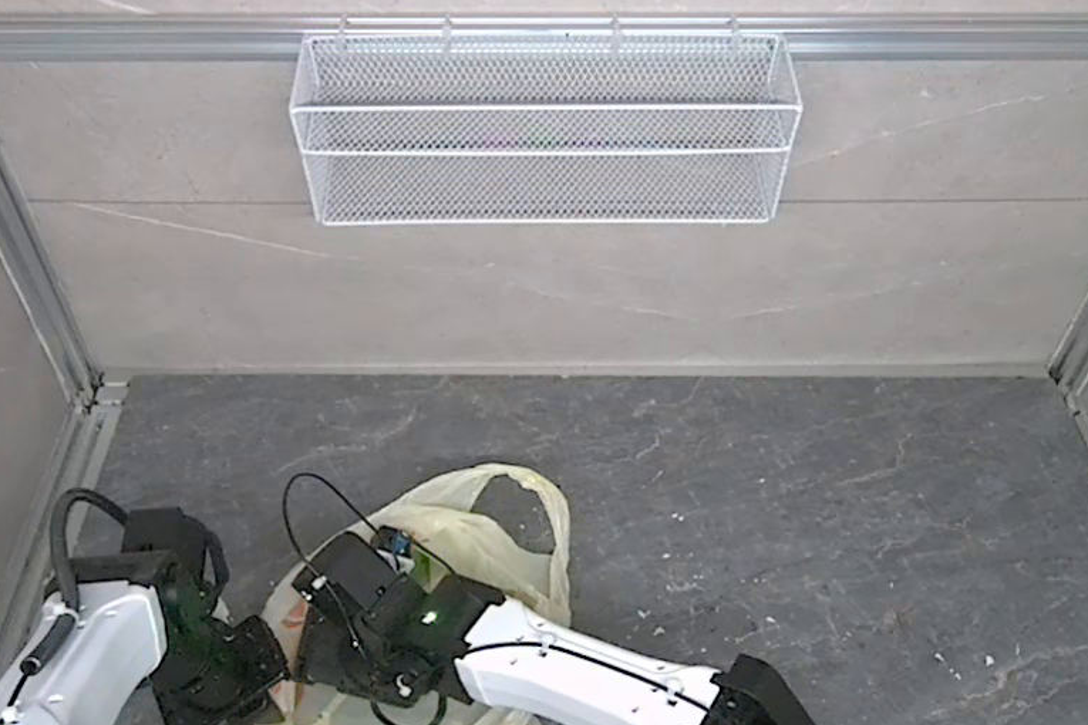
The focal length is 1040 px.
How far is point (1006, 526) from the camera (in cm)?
109.9
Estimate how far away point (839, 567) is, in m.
1.062
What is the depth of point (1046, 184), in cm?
106.6
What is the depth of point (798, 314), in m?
1.202
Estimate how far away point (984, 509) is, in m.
1.112
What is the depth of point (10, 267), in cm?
110.1
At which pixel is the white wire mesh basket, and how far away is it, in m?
(379, 144), 0.952 m
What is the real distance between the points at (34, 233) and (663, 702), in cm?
86.0
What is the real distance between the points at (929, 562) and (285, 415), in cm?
72.0
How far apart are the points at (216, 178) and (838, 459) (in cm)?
72.8
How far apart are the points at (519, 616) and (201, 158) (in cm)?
61.4
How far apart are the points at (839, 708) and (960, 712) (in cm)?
11.3
